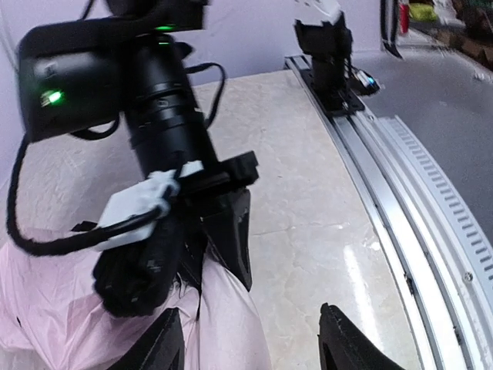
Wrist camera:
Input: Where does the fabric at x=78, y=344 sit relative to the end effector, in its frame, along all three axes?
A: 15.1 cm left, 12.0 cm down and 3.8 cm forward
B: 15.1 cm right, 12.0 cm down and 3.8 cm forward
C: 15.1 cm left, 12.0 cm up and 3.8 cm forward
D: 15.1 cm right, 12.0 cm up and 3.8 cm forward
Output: A: 15.1 cm left, 12.0 cm down and 3.8 cm forward
